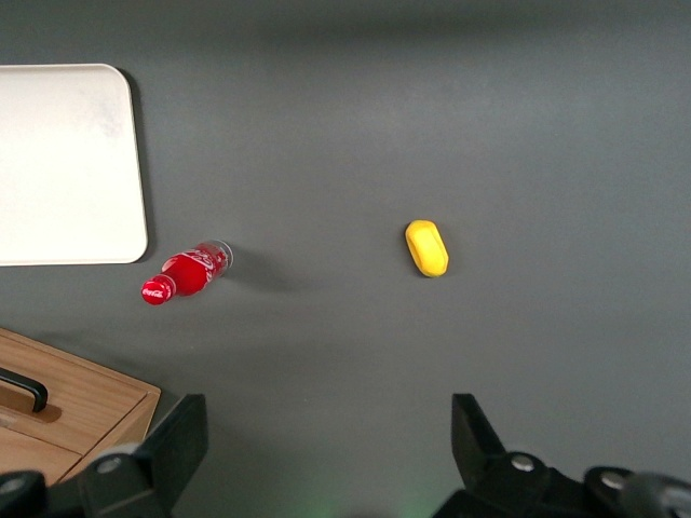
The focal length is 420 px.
Measured from the camera, point 209,101 sits behind the bottle located at 186,273 by eighty-eight millimetres.
The photo places the drawer box located at 76,405 at a depth of five hundred thirty-seven millimetres.
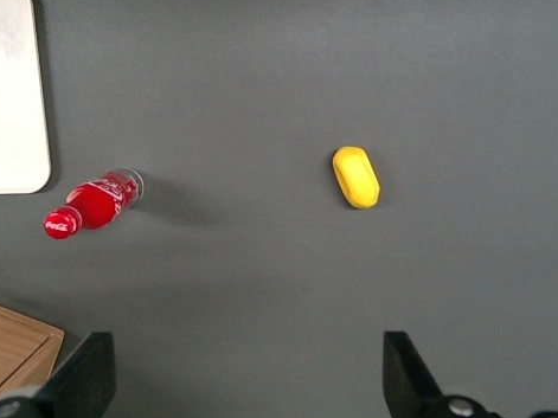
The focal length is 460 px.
Measured from the camera, point 550,259 sits behind the bottle located at 91,203 by one hundred sixty-two millimetres.
The photo places point 209,171 at a depth of five hundred ninety-one millimetres.
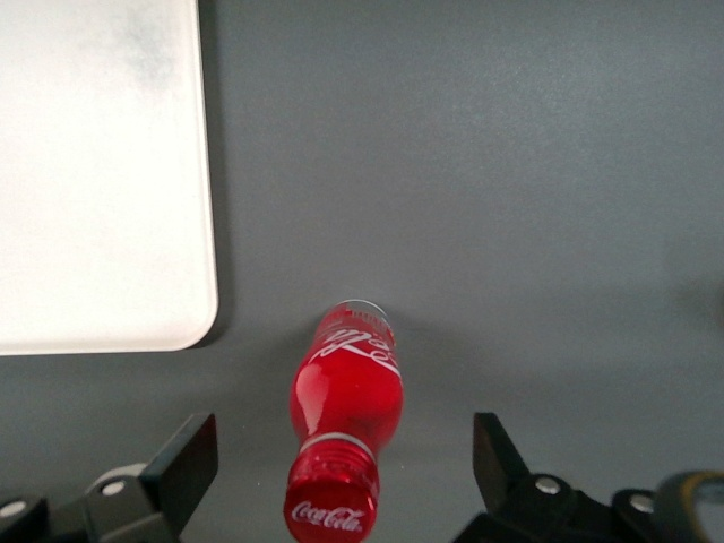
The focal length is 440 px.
Measured from the camera, the tray located at 102,181 sits behind the coke bottle located at 343,436 by one hundred forty-eight millimetres.
The photo places point 230,229 at a depth of two hundred ninety-four millimetres.
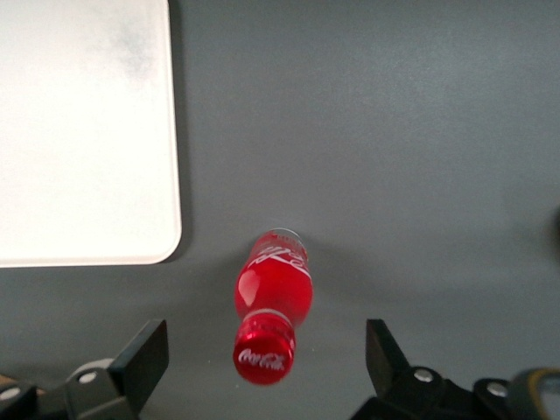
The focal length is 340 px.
Measured from the camera, point 406,159 sits behind the bottle located at 272,302 by one hundred thirty-nine millimetres.
The photo places the tray located at 84,132 at a depth of three hundred fifteen millimetres.
